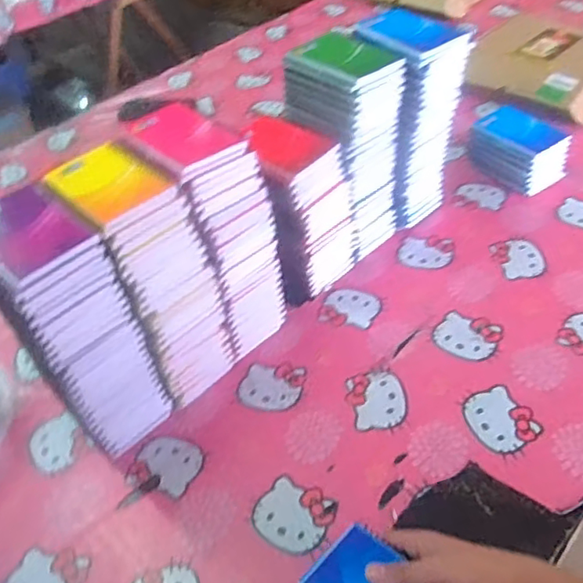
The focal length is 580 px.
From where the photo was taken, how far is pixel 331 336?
0.783 m

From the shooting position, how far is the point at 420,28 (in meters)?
0.762

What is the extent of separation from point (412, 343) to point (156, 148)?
1.303 feet

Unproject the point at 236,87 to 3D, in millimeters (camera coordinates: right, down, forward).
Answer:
(-132, -488, 1389)

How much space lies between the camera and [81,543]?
0.617 metres

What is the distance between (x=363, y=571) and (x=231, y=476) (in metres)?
0.209

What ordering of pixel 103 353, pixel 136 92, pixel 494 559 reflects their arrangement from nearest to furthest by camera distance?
pixel 494 559, pixel 103 353, pixel 136 92

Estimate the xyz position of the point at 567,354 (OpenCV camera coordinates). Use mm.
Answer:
(341, 78, 718)

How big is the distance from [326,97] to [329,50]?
0.071 meters

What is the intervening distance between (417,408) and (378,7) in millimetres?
1257

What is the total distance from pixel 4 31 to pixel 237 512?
6.855 feet

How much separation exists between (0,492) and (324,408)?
387 mm

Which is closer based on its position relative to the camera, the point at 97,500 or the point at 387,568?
the point at 387,568

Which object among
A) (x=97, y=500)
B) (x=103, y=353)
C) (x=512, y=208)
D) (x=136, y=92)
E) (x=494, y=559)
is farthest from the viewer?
(x=136, y=92)

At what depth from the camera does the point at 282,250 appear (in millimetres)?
736

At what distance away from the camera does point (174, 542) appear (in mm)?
602

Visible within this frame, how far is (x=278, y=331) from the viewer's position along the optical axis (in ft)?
2.616

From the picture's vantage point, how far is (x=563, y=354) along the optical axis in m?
0.719

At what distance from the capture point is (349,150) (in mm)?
743

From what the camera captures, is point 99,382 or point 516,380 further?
point 516,380

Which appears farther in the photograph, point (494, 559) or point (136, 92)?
point (136, 92)

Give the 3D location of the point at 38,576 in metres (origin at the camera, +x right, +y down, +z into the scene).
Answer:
(-0.258, 0.291, 0.594)

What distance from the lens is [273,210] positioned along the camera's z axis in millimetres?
685
